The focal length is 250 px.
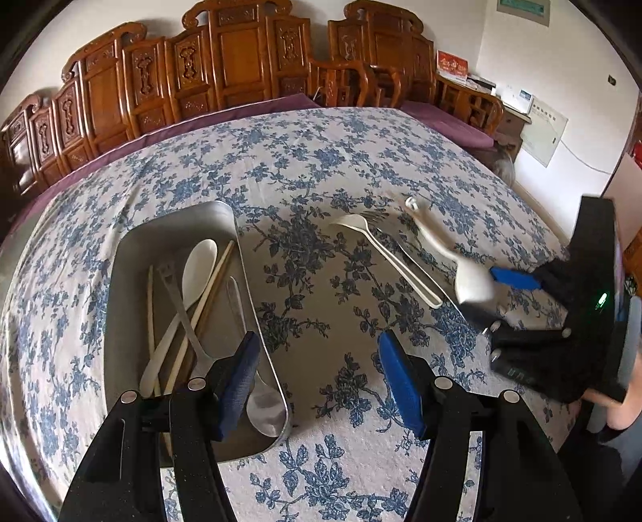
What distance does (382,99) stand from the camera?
2.457ft

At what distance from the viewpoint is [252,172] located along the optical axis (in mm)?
338

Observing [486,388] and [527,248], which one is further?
[527,248]

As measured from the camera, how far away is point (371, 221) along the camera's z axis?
0.924 ft

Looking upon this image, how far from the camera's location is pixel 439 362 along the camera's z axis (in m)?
0.183

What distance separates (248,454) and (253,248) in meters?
0.192

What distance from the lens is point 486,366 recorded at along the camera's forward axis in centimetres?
17.9

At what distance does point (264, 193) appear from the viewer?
306mm

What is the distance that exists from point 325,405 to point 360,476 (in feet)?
0.206

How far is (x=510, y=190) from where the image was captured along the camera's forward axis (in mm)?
381

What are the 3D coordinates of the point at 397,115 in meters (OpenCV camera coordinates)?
(0.213, -0.438, 0.563)

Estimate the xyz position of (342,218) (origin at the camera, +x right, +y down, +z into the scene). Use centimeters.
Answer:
(2.5, -6.1, 27.1)

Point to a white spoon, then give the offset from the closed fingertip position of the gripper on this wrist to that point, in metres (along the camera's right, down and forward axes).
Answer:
(197,273), offset (-0.114, -0.034, 0.077)

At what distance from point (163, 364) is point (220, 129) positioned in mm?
505

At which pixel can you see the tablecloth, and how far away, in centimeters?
(321,169), 34.7 centimeters

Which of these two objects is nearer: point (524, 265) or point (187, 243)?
point (187, 243)

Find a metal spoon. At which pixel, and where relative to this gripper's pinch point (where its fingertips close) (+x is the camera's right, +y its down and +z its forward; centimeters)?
(264, 406), offset (-4.1, 6.3, 2.9)

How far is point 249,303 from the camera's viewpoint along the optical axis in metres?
0.209

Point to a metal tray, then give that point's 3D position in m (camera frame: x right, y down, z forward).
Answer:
(225, 212), at (-0.088, -0.056, 0.211)

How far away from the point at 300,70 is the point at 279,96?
17.9 centimetres

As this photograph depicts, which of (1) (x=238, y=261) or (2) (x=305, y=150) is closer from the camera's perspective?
(1) (x=238, y=261)
